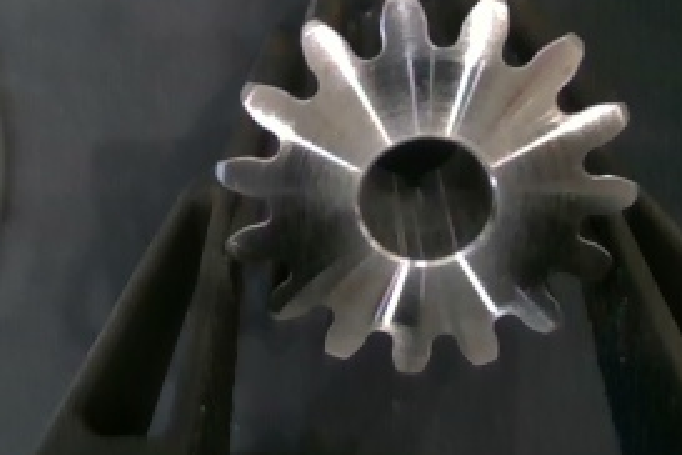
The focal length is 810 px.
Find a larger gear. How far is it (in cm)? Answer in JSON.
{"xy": [428, 188], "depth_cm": 10.8}
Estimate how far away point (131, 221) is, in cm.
15.3
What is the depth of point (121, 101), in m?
0.143
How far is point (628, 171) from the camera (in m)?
0.144
